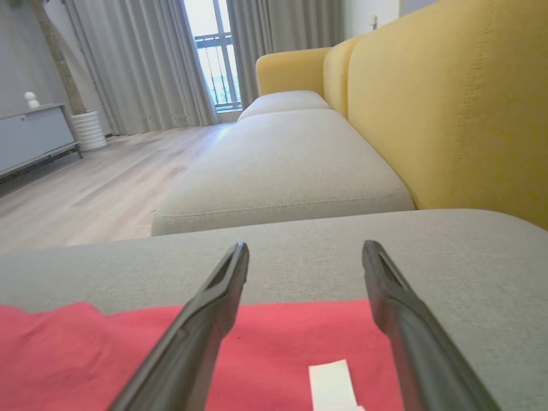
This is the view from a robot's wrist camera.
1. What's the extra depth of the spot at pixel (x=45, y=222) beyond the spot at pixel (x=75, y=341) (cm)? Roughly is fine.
130 centimeters.
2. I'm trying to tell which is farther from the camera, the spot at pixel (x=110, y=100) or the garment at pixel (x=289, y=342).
The spot at pixel (x=110, y=100).
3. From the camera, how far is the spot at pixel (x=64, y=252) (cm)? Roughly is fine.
42 centimeters.
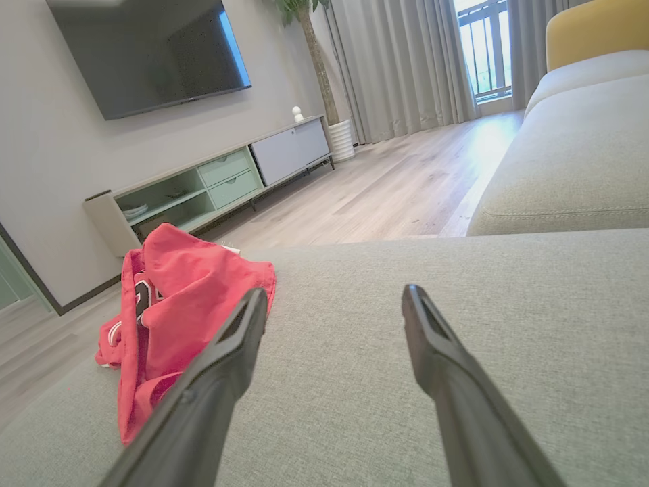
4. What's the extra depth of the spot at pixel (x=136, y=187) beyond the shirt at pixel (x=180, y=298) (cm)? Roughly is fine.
155 centimeters.
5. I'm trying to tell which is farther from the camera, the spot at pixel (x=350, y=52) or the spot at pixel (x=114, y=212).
The spot at pixel (x=350, y=52).
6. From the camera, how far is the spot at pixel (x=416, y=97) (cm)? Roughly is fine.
354 centimeters.
